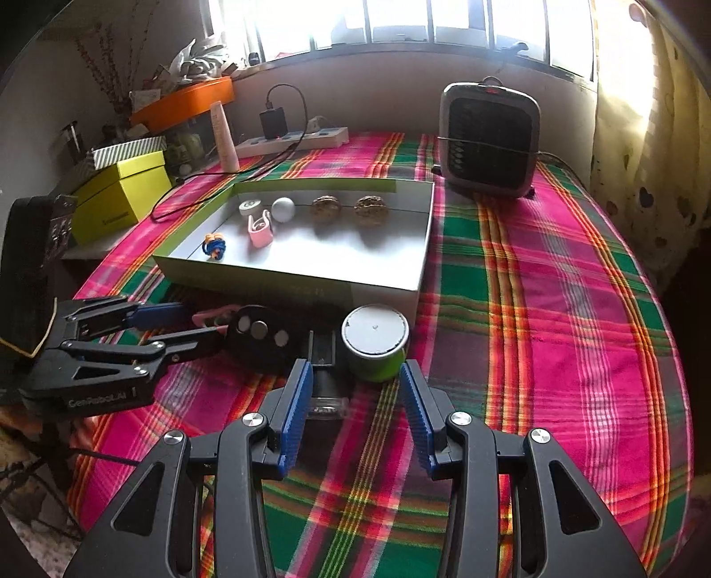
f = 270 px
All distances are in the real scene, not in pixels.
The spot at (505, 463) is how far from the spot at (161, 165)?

66.8 cm

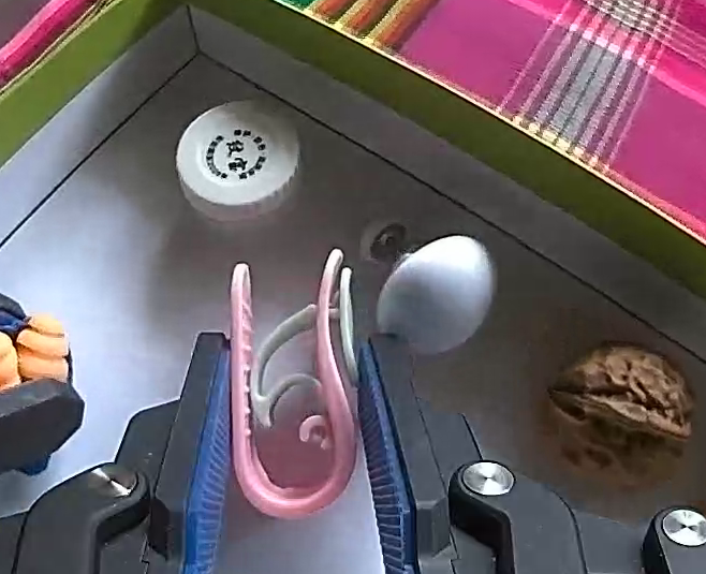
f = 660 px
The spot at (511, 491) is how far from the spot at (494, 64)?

12.2 cm

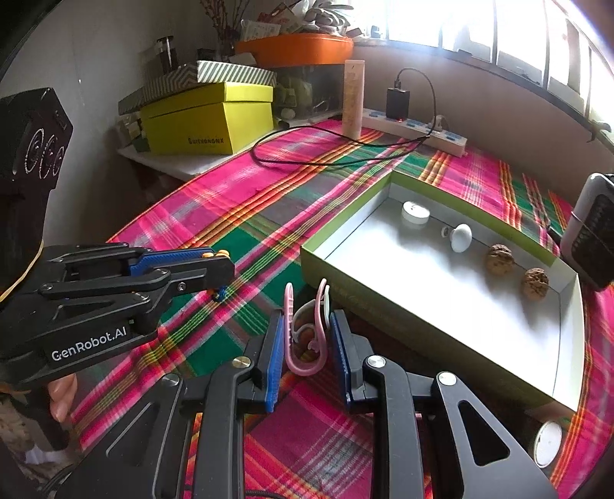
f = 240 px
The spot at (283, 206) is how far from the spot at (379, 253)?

11.2 cm

